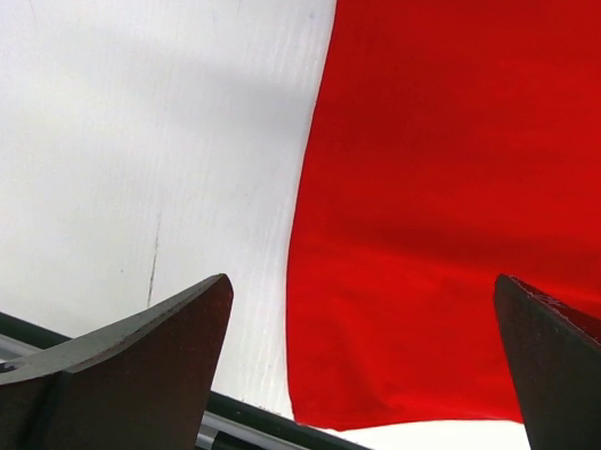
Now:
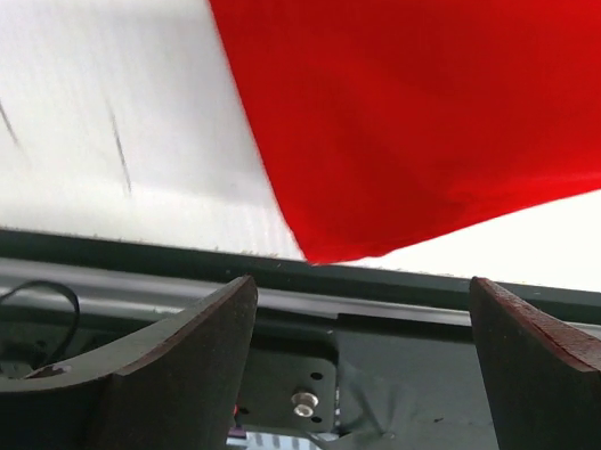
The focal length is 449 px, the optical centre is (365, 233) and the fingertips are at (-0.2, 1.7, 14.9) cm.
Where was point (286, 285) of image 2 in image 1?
[276, 432]
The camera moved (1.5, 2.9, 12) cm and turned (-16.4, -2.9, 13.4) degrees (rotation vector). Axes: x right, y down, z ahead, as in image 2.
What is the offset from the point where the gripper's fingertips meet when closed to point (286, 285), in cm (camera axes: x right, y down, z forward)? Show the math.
Same point in image 1: (276, 432)
Lens distortion: small
Corrected for the turn = (276, 432) rotated by (16.4, 2.9, -13.4) degrees = (336, 303)
Disparity in x = 336 - 286 = 50 px
Pixels from centre = 336 - 365 = -29 px
Depth = (focal length * move right - pixels from centre * move ahead) / disparity = (449 * 1.5 - (-29) * 12) / 50 = (673.5 - (-348)) / 50 = 1021.5 / 50 = 20.4 cm
Right of the camera = (x - centre x) * depth / focal length = (286 - 365) * 20.4 / 449 = -3.6 cm
Down from the camera = (y - centre y) * depth / focal length = (285 - 233) * 20.4 / 449 = 2.4 cm
Offset = (right, down, depth) - fingertips = (-3.6, 2.4, 20.4) - (-0.2, 1.7, 14.9) = (-3.4, 0.7, 5.5) cm
Between the fingers? no
